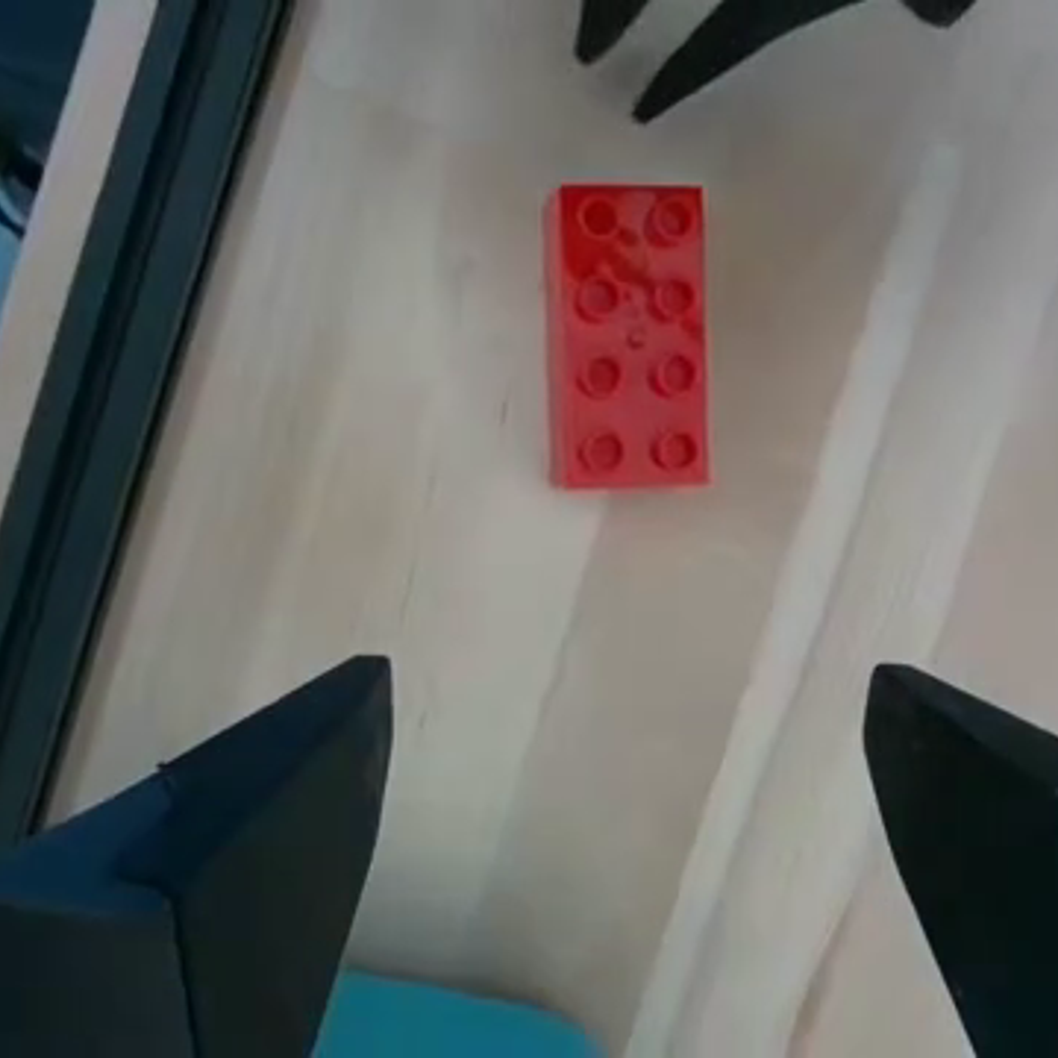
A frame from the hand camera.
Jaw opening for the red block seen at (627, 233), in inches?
1.3
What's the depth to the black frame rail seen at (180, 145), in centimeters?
19.3
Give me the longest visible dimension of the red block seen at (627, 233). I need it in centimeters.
6.4
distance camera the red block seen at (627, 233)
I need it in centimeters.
20.4
